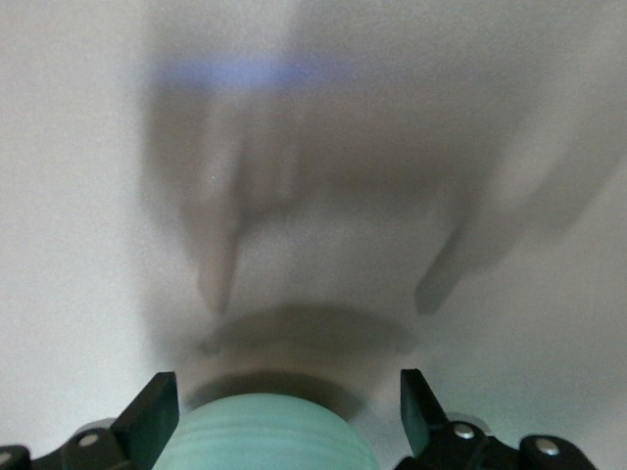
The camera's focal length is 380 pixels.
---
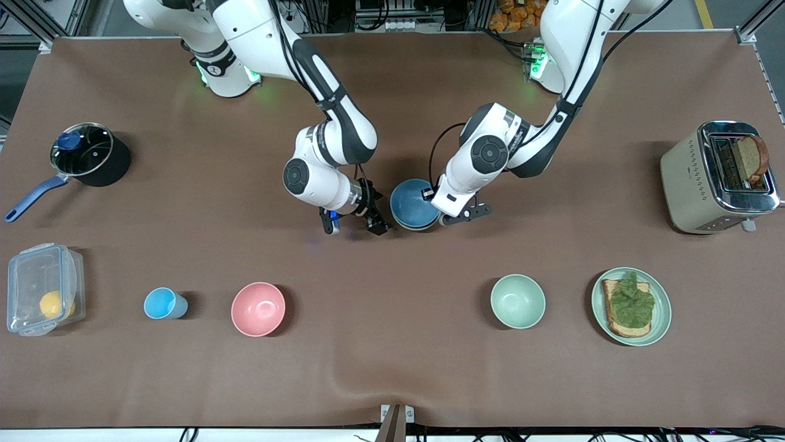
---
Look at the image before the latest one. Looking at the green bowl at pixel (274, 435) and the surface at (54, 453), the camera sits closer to the surface at (54, 453).
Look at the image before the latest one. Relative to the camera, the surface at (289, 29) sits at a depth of 10.8 cm.
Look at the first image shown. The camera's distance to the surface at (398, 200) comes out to 13.7 cm.
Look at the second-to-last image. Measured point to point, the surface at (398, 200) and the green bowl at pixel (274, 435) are 10.6 cm apart.
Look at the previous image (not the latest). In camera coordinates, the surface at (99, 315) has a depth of 17.5 cm.
